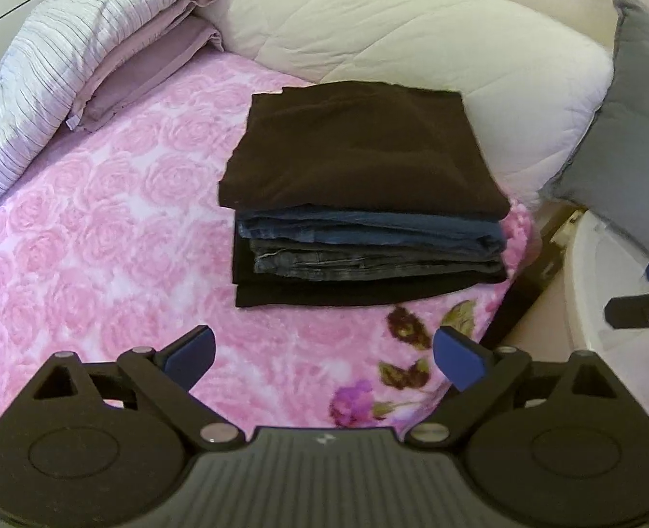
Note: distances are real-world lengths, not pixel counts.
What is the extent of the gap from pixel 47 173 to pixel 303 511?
0.875 metres

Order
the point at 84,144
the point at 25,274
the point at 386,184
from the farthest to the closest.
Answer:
the point at 84,144 > the point at 25,274 > the point at 386,184

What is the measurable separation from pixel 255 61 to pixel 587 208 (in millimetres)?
761

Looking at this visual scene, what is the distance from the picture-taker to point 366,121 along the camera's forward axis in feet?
1.332

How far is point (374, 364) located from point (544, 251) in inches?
16.37

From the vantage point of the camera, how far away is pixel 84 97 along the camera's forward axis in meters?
0.630

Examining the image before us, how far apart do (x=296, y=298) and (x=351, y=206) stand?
5.33 inches

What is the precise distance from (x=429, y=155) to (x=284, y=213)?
18.1cm

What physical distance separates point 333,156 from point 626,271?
538 mm

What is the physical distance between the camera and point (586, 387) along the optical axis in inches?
3.19

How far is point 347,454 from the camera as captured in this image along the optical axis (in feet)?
0.203

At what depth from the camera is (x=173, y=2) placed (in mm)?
633

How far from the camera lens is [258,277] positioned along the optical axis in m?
0.431

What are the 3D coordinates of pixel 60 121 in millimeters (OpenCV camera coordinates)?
(-595, -310, 604)

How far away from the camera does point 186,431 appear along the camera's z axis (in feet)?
0.219

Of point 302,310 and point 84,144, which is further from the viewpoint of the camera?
point 84,144

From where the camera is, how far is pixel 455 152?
415 millimetres

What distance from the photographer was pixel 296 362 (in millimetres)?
416

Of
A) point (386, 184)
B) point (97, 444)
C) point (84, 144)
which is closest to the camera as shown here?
point (97, 444)

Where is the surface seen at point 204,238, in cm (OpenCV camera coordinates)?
(-18.3, -3.8, 53.5)

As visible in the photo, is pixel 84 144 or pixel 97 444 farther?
pixel 84 144

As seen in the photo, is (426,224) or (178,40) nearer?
(426,224)

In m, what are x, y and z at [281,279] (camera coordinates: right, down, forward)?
(-0.051, 0.018, 0.427)
